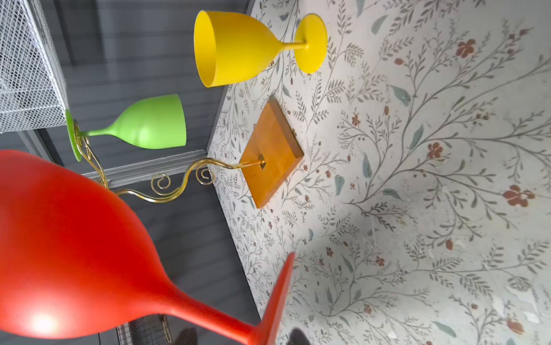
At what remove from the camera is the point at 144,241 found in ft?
0.44

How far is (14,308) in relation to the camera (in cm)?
10.7

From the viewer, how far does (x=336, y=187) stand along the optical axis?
1.482ft

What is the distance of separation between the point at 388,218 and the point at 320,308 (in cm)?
26.6

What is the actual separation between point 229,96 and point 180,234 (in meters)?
0.46

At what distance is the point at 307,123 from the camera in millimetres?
481

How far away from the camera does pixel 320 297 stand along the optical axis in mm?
548

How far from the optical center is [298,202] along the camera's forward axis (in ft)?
1.80

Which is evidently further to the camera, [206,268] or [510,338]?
[206,268]

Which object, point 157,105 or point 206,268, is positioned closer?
point 157,105

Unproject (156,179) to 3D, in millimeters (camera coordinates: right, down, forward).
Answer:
(-416, 22, 942)

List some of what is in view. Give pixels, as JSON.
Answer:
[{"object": "red wine glass", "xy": [27, 241]}]

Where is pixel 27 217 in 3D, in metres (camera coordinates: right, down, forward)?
(-0.107, 0.018, 0.110)

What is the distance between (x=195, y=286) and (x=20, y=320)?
0.80m

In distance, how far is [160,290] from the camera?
12.4 cm

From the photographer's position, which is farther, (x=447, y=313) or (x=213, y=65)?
(x=213, y=65)

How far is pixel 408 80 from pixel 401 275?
221mm

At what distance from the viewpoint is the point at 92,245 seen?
117 mm
